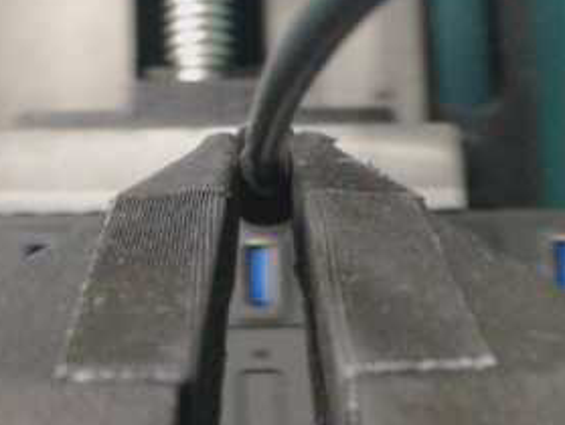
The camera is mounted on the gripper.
Estimate how far from the lens point (485, 142) is. Report lengths in m. Answer in JSON.
Answer: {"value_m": 0.314}
I want to know how far the blue port at (260, 274) is from the camera. Report lengths in m. Answer in JSON.
Answer: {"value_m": 0.257}
I'd like the distance from the camera to point (77, 124). Report lengths in m. Answer in JSON.
Answer: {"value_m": 0.262}
